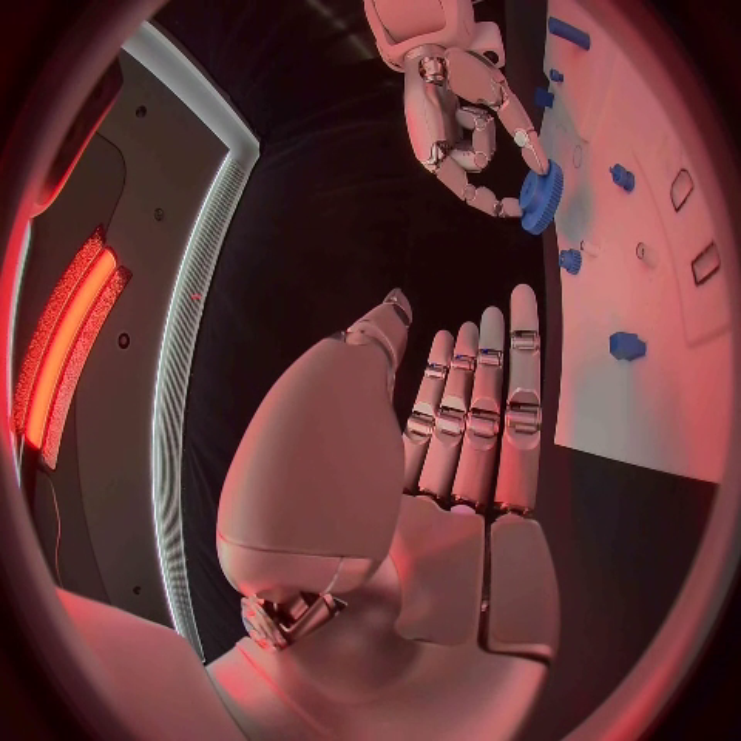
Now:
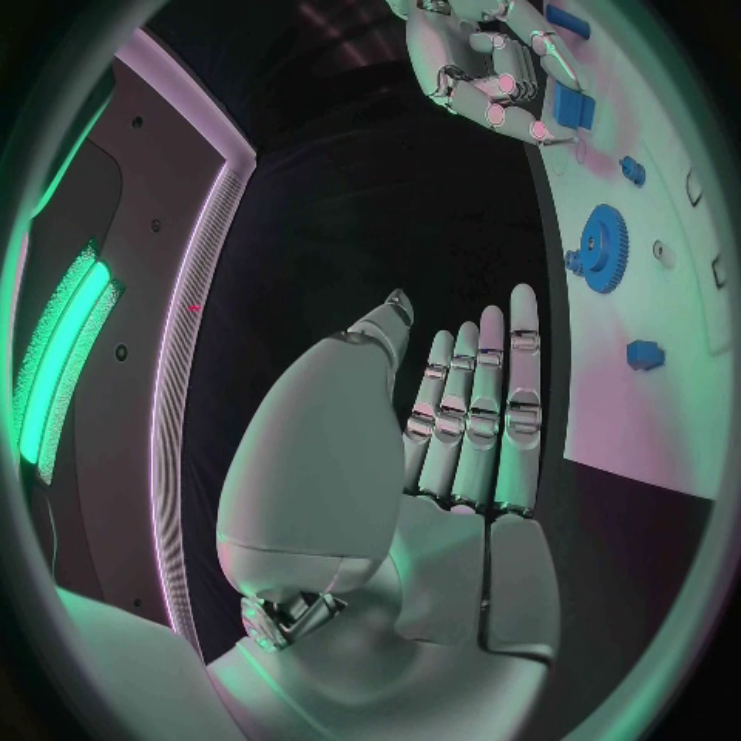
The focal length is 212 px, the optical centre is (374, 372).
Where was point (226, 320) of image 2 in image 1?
[228, 309]
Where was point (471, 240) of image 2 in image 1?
[472, 236]
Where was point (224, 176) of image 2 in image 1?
[227, 166]
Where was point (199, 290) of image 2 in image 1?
[201, 281]
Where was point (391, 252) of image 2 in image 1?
[393, 246]
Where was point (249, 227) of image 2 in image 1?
[252, 218]
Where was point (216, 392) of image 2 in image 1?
[218, 381]
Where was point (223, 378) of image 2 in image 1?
[224, 367]
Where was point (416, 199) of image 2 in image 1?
[418, 195]
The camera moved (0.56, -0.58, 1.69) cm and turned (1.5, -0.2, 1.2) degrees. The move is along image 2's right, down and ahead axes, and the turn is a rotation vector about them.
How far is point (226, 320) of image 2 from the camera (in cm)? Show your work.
Match in image 1: (228, 309)
Lens distortion: too large to triangulate
Depth by eye ≈ 103.6 cm
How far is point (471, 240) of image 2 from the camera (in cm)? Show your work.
Match in image 1: (472, 236)
Lens distortion: too large to triangulate
Depth by eye ≈ 67.9 cm
